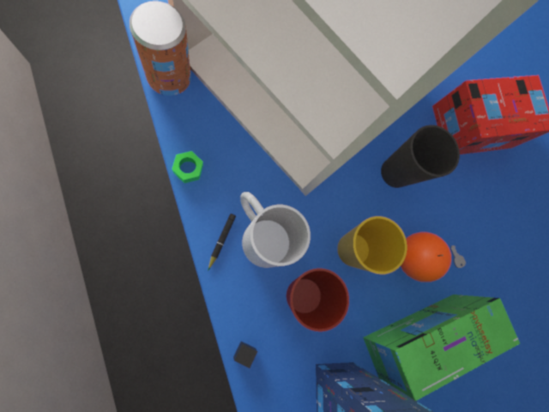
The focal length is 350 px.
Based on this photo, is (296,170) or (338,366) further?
(296,170)

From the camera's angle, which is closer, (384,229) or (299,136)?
(384,229)

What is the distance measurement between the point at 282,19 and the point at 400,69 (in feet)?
0.703

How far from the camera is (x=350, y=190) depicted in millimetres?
566

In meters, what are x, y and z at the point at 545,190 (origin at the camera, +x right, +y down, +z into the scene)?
(0.488, -0.027, 0.631)

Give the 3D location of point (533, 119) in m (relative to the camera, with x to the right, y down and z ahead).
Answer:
(0.405, -0.135, 0.548)

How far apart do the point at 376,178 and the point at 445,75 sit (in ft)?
1.199

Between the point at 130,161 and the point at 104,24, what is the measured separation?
0.492m

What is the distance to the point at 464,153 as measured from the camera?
0.608m

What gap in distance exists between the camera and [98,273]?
1.061 metres

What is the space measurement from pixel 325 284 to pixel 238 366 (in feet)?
0.538

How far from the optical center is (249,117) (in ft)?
1.796

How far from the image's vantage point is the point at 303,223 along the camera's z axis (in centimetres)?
43.4

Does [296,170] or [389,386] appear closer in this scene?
[389,386]

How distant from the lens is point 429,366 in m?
0.434

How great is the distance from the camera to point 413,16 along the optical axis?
28.2 centimetres

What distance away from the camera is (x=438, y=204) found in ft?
1.930

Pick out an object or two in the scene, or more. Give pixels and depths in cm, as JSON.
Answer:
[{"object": "cup", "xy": [318, 299], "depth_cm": 52.0}, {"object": "key", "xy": [457, 258], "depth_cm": 57.1}, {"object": "nut", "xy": [184, 159], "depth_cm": 51.6}, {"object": "mug", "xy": [274, 233], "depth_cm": 52.7}]
